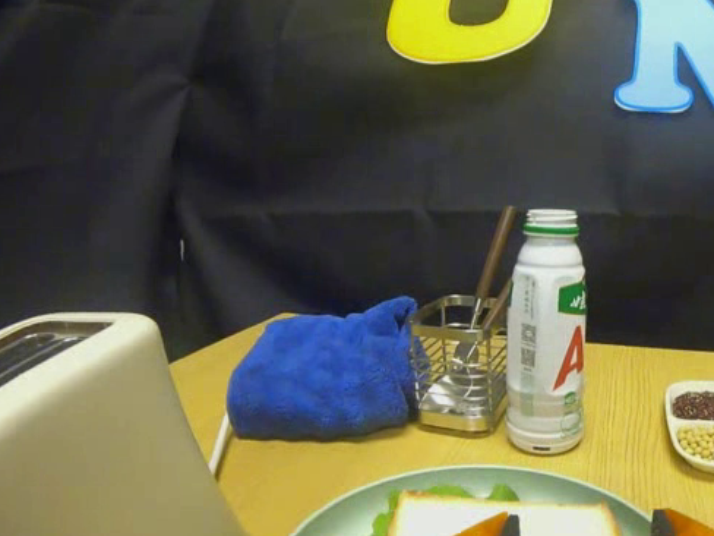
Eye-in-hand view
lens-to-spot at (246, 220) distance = 893 millimetres
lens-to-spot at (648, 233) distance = 555 millimetres
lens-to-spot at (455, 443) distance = 362 millimetres
